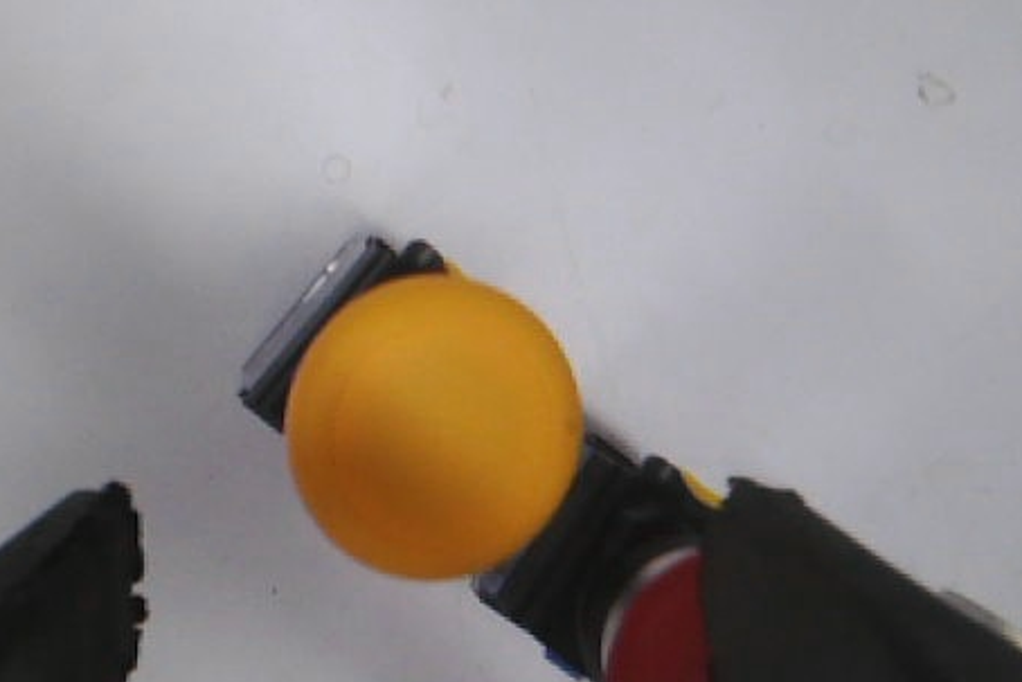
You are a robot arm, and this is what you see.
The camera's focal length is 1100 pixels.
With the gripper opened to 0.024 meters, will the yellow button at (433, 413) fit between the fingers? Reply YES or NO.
NO

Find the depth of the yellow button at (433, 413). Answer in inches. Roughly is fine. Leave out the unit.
5

